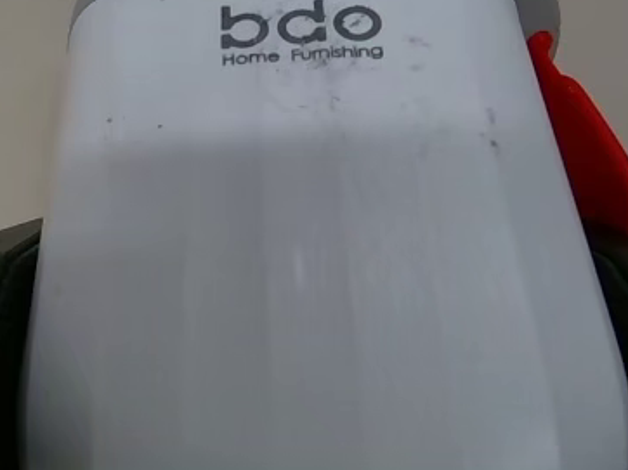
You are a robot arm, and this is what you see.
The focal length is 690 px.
Prompt: dist the spot at pixel 573,434 to the soap case at 323,300 (cm)?
Response: 2.5

Prompt: How far off is the soap case at 323,300 from whoever took this picture (cm)?
Response: 6.5

Prompt: Please tell me the depth of the spot at pixel 484,366 as seen from the camera. Report lengths in cm.
Response: 6.4

Prompt: the depth at the spot at pixel 573,434 (cm)?
Response: 6.4

Prompt: Could you work out the distance between the spot at pixel 543,314 and the spot at pixel 243,392 (cm)?
Response: 2.9

